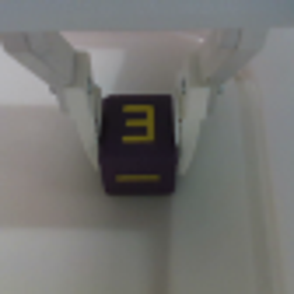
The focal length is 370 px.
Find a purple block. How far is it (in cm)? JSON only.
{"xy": [145, 155], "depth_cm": 16.7}
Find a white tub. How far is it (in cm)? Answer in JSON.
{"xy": [246, 229], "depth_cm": 16.4}
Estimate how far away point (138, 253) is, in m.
0.158
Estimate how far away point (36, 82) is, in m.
0.220
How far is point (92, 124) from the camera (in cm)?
15.9
